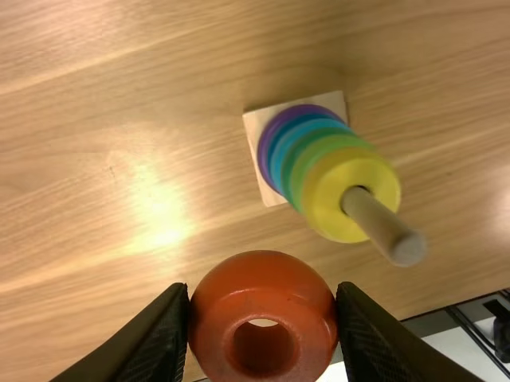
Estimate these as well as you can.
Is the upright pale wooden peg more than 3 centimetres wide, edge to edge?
no

